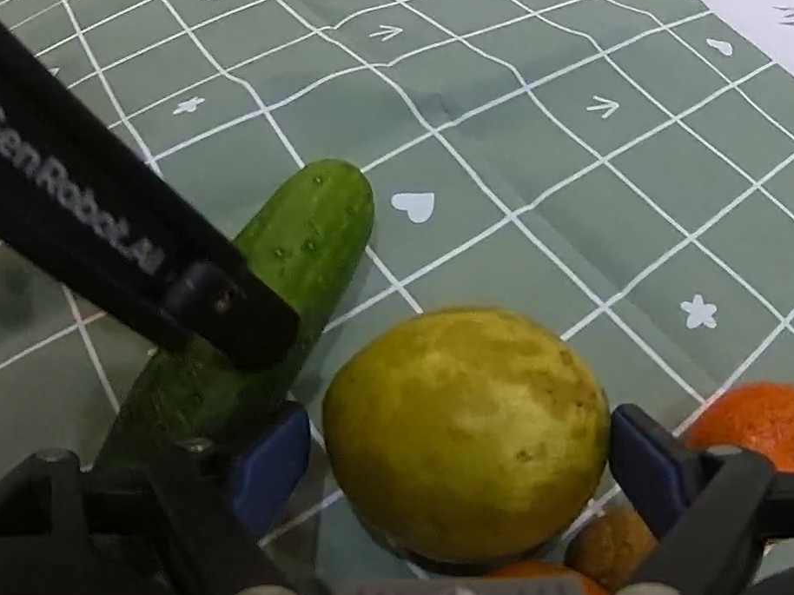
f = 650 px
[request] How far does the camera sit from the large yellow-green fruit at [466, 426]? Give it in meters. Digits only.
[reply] 0.113
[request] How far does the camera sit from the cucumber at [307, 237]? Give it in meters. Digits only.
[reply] 0.175
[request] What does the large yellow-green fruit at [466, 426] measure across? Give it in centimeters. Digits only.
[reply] 5.4
